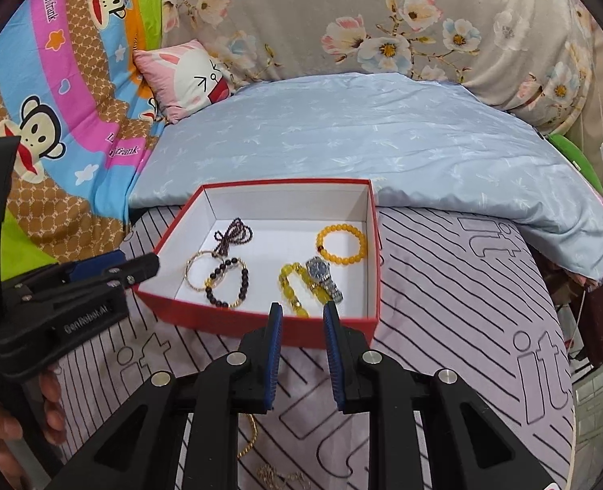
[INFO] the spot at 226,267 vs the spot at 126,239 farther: The spot at 126,239.
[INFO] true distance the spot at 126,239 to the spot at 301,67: 93.2cm.
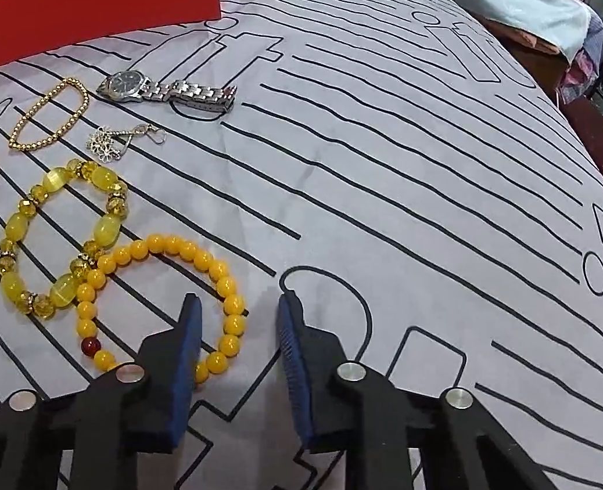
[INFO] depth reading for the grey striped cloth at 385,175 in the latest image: 16.4cm.
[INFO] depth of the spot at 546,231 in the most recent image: 15.9cm.
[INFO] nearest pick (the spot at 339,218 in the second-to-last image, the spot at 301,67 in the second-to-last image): The spot at 339,218 in the second-to-last image.
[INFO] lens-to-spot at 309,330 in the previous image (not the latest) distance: 18.2cm.
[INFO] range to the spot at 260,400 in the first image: 6.3cm.
